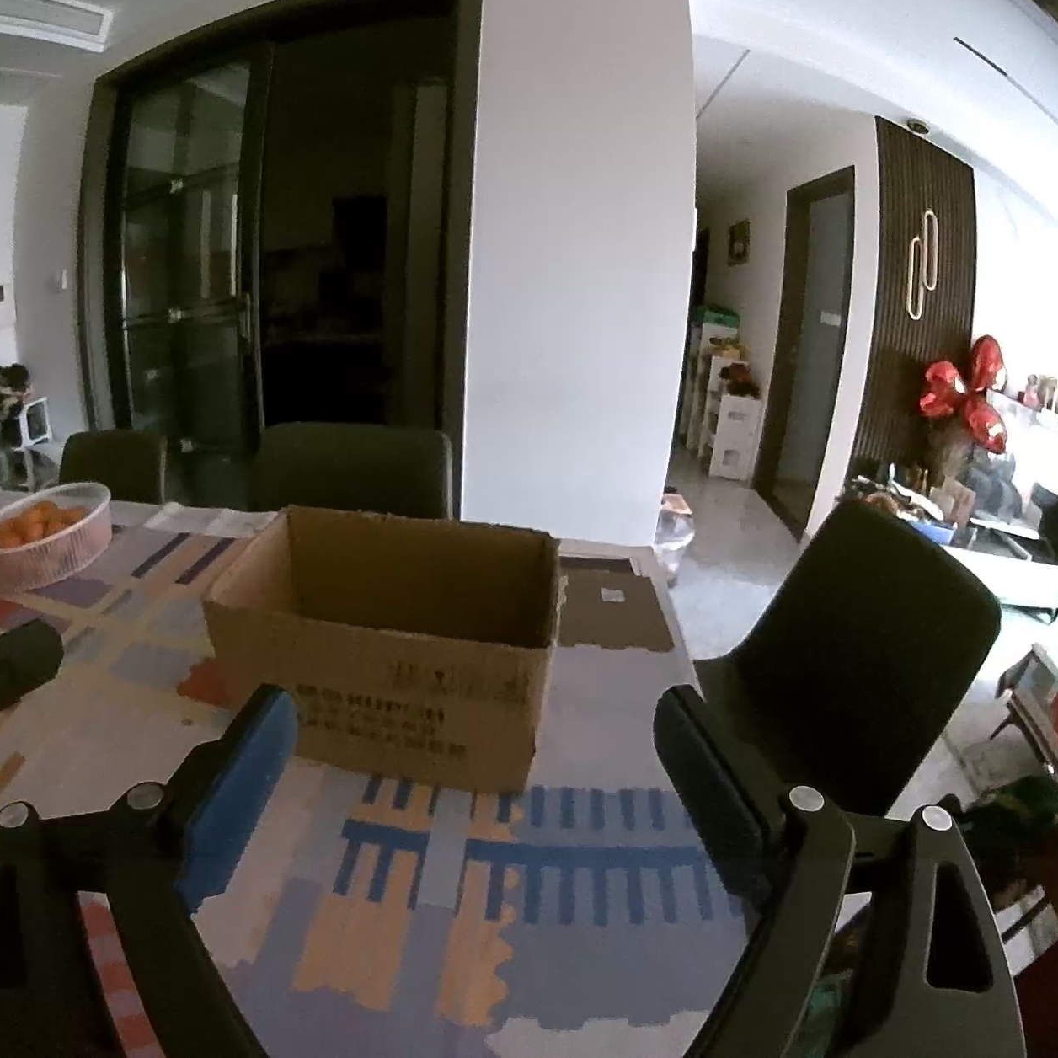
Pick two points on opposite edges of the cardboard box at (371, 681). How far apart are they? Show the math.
Physical span: about 20.5 cm
Opposite edges: (361, 771), (392, 517)
Span in the image = sqrt((392 - 361)^2 + (771 - 517)^2) = 256 px
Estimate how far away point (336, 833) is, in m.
0.318
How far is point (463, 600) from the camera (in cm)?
44.6
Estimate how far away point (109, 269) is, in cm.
146.2
